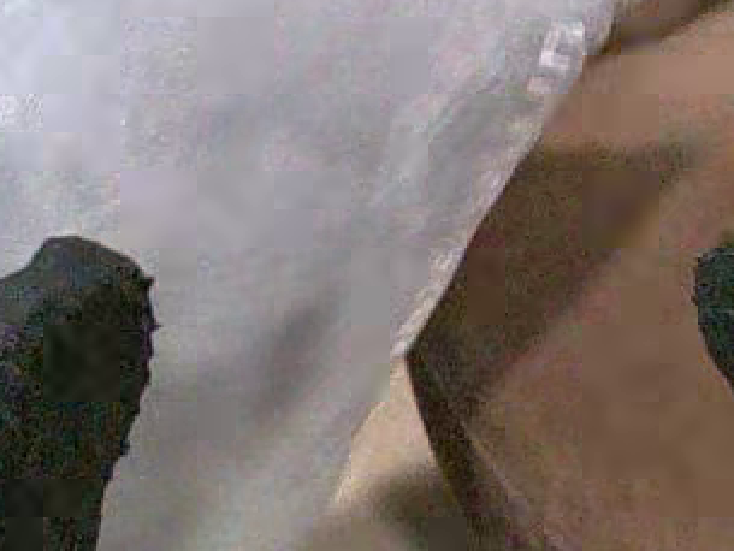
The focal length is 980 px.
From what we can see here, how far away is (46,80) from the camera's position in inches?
10.76

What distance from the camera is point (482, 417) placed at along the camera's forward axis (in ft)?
1.542

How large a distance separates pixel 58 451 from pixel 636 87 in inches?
20.22

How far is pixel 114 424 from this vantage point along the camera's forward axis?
0.317ft

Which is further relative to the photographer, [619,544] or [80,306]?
[619,544]

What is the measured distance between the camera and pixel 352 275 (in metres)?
0.340

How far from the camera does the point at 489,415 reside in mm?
469

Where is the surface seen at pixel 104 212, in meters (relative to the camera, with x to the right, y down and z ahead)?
(-0.078, -0.018, 0.289)

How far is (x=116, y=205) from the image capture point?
29.0cm

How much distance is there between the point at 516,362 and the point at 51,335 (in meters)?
0.405

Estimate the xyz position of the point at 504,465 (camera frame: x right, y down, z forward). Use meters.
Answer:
(0.060, 0.085, 0.452)

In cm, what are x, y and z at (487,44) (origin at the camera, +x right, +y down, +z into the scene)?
(3.7, -7.3, 30.9)

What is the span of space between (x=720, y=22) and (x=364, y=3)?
1.219 ft

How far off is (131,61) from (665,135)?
32.4 cm

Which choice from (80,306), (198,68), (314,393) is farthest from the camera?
(314,393)

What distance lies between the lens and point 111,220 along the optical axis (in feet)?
0.954

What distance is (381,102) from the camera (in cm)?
30.6

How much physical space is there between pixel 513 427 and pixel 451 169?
17.2cm

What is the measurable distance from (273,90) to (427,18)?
0.053m

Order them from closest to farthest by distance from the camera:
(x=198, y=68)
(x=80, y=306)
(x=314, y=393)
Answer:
(x=80, y=306) → (x=198, y=68) → (x=314, y=393)

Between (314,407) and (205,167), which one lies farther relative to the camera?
(314,407)

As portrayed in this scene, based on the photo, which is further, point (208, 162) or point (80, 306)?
point (208, 162)

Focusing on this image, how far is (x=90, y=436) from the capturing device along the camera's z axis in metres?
0.089
